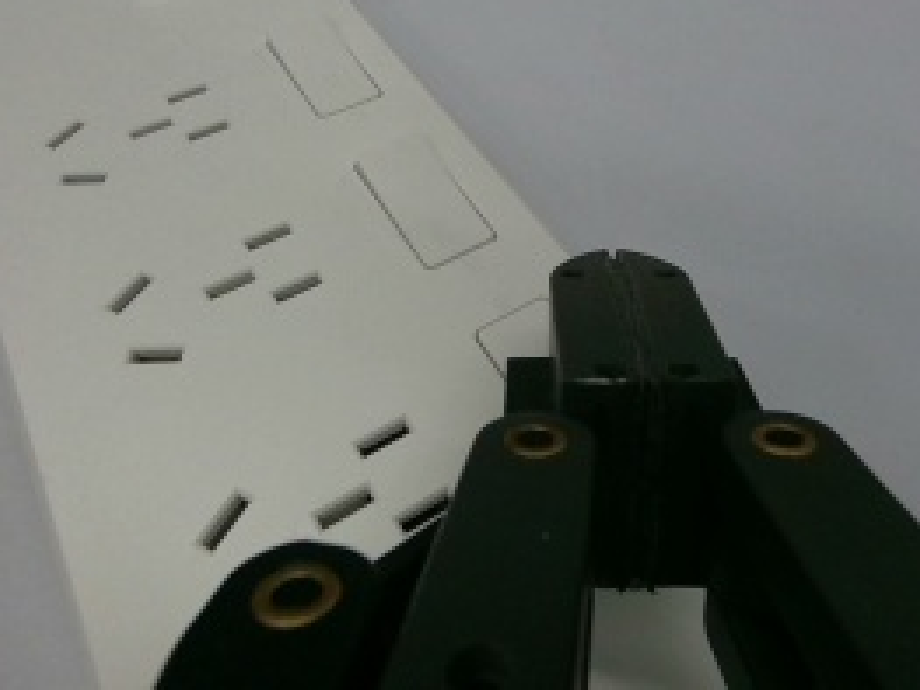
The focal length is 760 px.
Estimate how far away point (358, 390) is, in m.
0.113
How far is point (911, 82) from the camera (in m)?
0.201
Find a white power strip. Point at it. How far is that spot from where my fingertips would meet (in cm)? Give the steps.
Where the fingertips would meet: at (604, 313), depth ~ 11.2 cm
White power strip: at (271, 260), depth ~ 12.7 cm
Forward = object depth - fingertip depth = 12.7 - 11.2 = 1.5 cm
Right of the fingertips ~ -5.5 cm
Down from the fingertips ~ -0.8 cm
Distance = sqrt(forward**2 + right**2 + down**2) = sqrt(1.5**2 + (-5.5)**2 + (-0.8)**2) = 5.8 cm
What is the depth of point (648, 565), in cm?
8.1
